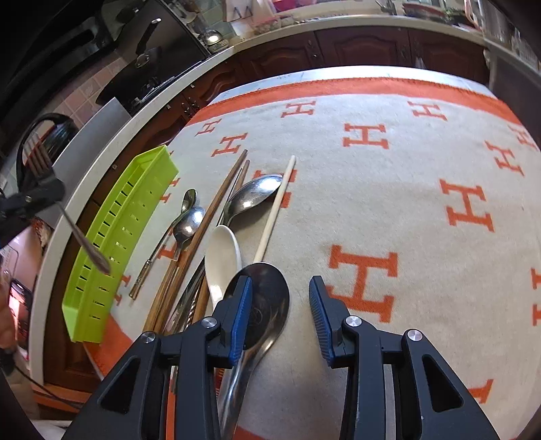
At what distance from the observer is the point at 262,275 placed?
4.81 inches

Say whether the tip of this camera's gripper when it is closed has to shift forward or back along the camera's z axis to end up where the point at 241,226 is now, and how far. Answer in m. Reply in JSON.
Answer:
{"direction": "forward", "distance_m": 0.046}

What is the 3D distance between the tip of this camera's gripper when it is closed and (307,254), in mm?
31

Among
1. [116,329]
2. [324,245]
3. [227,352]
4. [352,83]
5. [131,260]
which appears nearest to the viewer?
[227,352]

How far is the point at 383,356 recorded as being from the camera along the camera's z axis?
6.4 cm

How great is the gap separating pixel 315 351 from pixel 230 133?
293mm

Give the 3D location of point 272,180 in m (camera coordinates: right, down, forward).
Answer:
(-0.007, -0.048, 0.185)

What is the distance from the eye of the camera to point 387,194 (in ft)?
0.470

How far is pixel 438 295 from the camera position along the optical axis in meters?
0.096

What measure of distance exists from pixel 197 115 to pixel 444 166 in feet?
1.581

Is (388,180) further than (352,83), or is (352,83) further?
(352,83)

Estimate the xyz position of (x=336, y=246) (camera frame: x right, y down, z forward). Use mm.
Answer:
(39, 9, 138)

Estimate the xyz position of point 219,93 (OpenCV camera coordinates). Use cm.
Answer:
(-22.9, -52.7, 63.5)

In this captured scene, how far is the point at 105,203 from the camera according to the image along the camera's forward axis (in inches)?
9.98

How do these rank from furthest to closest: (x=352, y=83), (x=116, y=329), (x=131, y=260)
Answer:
(x=352, y=83) > (x=131, y=260) > (x=116, y=329)

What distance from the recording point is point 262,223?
17.0cm

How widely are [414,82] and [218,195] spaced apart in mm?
349

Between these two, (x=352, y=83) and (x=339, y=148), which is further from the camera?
(x=352, y=83)

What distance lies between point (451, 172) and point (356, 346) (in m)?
0.168

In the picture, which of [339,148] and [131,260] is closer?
[339,148]

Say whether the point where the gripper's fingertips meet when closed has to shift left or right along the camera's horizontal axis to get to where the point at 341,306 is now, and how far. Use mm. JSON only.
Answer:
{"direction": "right", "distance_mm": 29}

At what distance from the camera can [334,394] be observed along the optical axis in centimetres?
9.0

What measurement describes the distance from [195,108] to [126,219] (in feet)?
1.716

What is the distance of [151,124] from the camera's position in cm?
42.1

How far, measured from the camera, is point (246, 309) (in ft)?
0.327

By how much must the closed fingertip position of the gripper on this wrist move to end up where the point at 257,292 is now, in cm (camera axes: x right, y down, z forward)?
(-1.4, -0.2, -1.3)

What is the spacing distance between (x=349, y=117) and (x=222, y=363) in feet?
0.839
